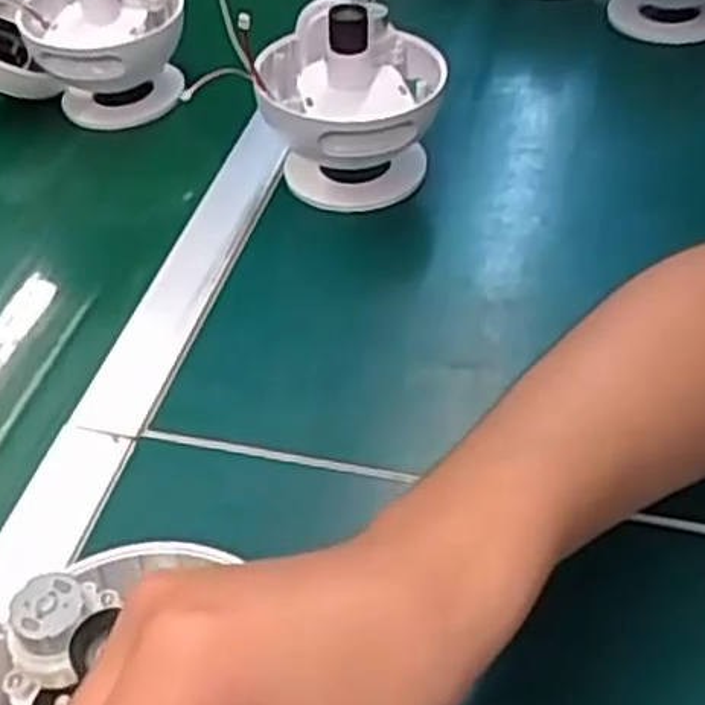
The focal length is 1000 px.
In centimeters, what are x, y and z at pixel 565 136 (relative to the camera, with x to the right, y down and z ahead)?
(14.6, -14.8, 67.9)

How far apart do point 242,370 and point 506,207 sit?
0.675 ft

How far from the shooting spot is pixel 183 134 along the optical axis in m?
0.733

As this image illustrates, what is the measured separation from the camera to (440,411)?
50.9cm

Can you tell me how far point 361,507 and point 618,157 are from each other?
324mm

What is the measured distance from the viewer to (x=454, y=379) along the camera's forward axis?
0.523 m

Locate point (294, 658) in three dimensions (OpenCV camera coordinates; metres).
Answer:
(-0.015, 0.076, 0.258)

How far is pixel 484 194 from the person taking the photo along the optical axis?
0.633 meters

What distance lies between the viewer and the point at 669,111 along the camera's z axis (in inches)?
27.42

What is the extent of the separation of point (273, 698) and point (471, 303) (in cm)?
33.8

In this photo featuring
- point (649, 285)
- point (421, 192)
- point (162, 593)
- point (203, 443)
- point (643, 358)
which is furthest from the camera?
point (421, 192)

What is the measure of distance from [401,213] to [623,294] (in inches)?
8.77

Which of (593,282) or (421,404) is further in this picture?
(593,282)

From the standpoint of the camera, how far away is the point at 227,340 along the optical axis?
1.787ft

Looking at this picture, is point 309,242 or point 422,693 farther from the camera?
point 309,242

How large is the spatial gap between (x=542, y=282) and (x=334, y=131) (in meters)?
0.148

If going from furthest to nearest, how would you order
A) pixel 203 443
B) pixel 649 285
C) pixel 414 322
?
1. pixel 414 322
2. pixel 203 443
3. pixel 649 285

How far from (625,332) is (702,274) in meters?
0.058

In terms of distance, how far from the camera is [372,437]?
19.65 inches

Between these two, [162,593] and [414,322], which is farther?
[414,322]

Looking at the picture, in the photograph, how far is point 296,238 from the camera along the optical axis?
0.608 m

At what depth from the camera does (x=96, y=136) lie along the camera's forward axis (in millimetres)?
727

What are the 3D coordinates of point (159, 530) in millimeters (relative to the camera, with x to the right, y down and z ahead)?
(-91, 83, 476)
